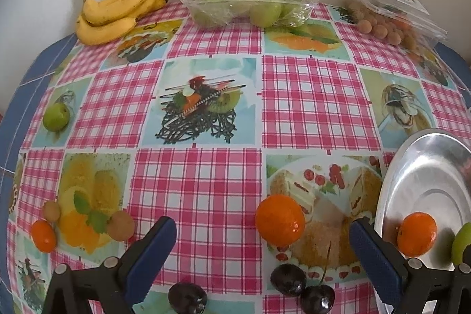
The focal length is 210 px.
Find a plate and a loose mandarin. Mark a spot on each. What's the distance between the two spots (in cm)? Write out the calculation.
Plate: at (436, 162), depth ≈ 18.1 cm
Loose mandarin: at (281, 220), depth ≈ 13.1 cm
Difference across the image ≈ 19.7 cm
Depth difference = 18.1 − 13.1 = 5.0 cm
Straight-line distance = √(difference across the image² + depth difference²) = √(19.7² + 5.0²) = 20.3 cm
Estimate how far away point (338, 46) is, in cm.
24.7
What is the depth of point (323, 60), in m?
0.233
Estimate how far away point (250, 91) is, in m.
0.209
